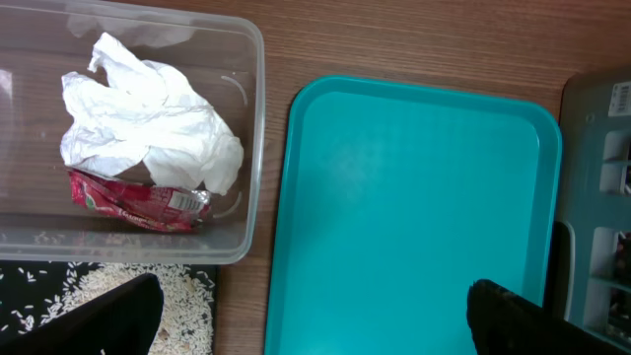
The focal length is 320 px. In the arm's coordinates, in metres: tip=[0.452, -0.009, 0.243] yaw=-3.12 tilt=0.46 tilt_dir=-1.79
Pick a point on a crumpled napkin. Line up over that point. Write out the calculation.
Crumpled napkin: pixel (147, 118)
Going straight down, the gripper lands at: (288, 208)
Error right in the picture: about -0.133 m
Error up in the picture: about 0.087 m
Picture right, in the arm's axes = (cos(yaw), sin(yaw)) = (cos(-3.12), sin(-3.12)) = (-1.000, -0.022)
Picture up, in the arm's axes = (-sin(yaw), cos(yaw)) = (0.022, -1.000)
Move = error right * picture right + error up * picture up = -0.133 * (-1.000, -0.022) + 0.087 * (0.022, -1.000) = (0.135, -0.084) m
Target = tip + move = (0.452, -0.009) + (0.135, -0.084) = (0.587, -0.093) m
Length of the move = sqrt(0.135^2 + (-0.084)^2) = 0.159 m
Lined up before moving (within 0.02 m)? 0.159 >= 0.02, so no
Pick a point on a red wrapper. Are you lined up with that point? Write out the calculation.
Red wrapper: pixel (138, 202)
Going straight down, the gripper lands at: (288, 208)
Error right in the picture: about -0.144 m
Error up in the picture: about 0.008 m
Picture right, in the arm's axes = (cos(yaw), sin(yaw)) = (cos(-3.12), sin(-3.12)) = (-1.000, -0.022)
Picture up, in the arm's axes = (-sin(yaw), cos(yaw)) = (0.022, -1.000)
Move = error right * picture right + error up * picture up = -0.144 * (-1.000, -0.022) + 0.008 * (0.022, -1.000) = (0.144, -0.005) m
Target = tip + move = (0.452, -0.009) + (0.144, -0.005) = (0.596, -0.014) m
Length of the move = sqrt(0.144^2 + (-0.005)^2) = 0.144 m
Lined up (within 0.02 m)? 0.144 >= 0.02, so no
